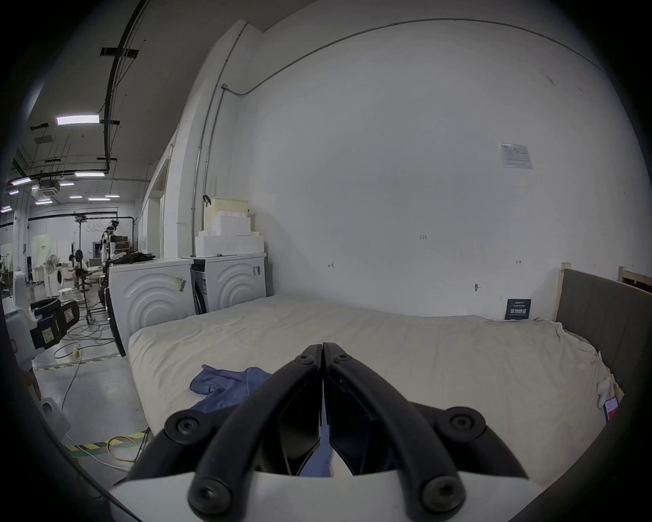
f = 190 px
Query: Is the spot at column 448, row 277 or the spot at column 291, row 382 the nearer one?
Result: The spot at column 291, row 382.
Query: How far into the scene is the spot at column 207, row 262, counting from the camera?
Result: 115.2 centimeters.
Query: Depth of the spot at column 441, row 381 from the viewer?
Result: 44.1 centimeters.
Query: From where this photo was taken, how far away is the spot at column 368, row 410?
Result: 5.4 centimeters.
Query: What's the 3D distance the spot at column 290, row 253 to the spot at column 291, row 382?
Result: 157.4 centimeters.
Query: the depth at the spot at column 325, row 275?
Result: 142.9 centimeters.
Query: More than 300 centimeters between the camera and the spot at column 290, row 253?
Result: No.
